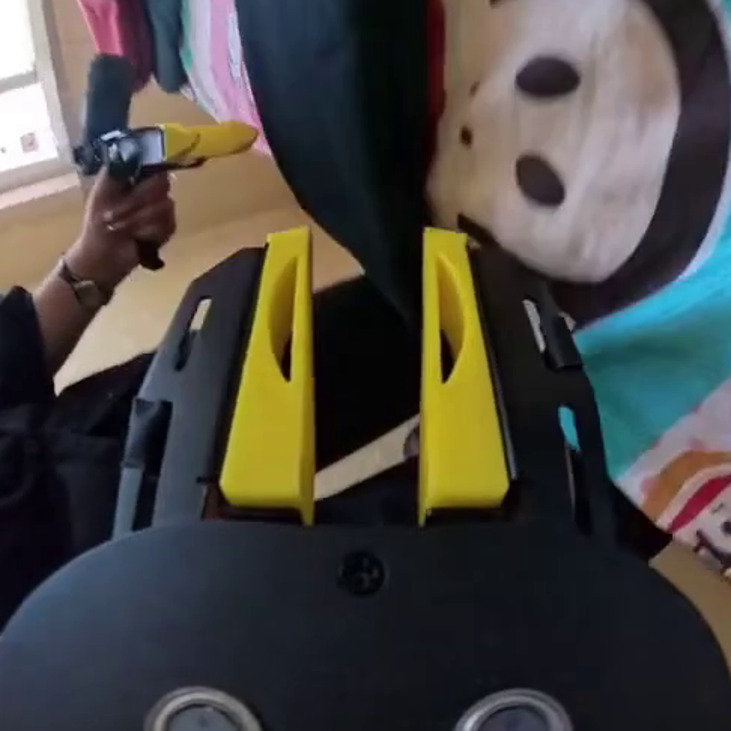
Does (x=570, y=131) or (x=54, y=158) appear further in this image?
(x=54, y=158)

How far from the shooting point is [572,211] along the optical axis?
0.118 meters

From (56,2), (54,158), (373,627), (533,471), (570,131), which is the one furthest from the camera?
(54,158)

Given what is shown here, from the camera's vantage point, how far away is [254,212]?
4.793ft

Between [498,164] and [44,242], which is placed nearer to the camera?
[498,164]

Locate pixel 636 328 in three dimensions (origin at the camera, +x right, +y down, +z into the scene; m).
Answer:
(0.085, -0.007, 0.117)

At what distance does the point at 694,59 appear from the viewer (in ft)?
0.217

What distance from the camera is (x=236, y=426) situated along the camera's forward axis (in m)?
0.074

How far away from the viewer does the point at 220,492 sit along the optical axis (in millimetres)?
68

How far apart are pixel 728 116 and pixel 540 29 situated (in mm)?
63

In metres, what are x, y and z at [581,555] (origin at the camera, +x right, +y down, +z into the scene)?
(0.029, 0.028, 0.054)

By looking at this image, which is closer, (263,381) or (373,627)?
(373,627)

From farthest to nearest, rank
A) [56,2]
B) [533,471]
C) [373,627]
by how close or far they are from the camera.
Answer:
[56,2], [533,471], [373,627]

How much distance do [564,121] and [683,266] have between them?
0.056 meters

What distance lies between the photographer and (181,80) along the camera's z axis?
0.480 meters

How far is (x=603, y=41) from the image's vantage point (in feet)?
0.268

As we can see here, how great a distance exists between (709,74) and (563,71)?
45 millimetres

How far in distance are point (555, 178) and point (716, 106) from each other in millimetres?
55

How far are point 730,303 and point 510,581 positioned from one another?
0.322 feet

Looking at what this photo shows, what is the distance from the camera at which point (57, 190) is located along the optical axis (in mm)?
1065

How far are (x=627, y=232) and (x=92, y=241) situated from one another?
402 millimetres

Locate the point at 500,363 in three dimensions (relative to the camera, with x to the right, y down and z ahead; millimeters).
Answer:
(27, 0, 83)

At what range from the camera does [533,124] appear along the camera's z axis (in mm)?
113
